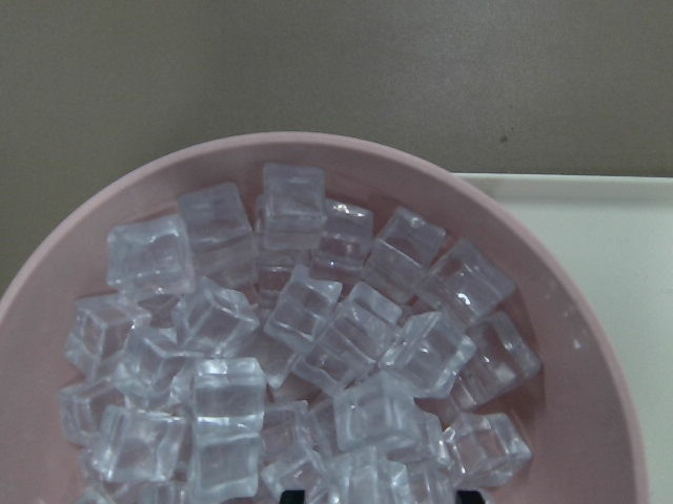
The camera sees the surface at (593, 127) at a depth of 23.4 cm.
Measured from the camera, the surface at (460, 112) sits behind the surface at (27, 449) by 7.3 cm.
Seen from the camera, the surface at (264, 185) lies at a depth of 16.1 cm.
